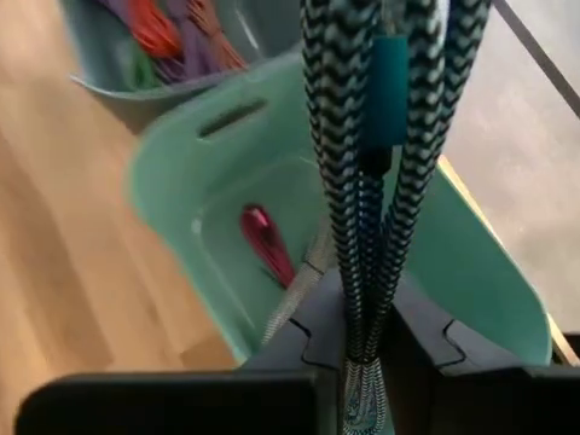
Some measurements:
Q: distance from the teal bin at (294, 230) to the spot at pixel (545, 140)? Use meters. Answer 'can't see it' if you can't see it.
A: 1.52
